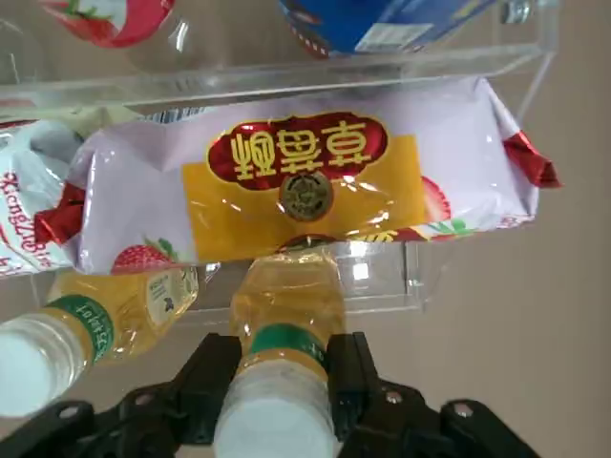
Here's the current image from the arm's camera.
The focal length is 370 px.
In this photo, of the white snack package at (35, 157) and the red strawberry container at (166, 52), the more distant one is the red strawberry container.
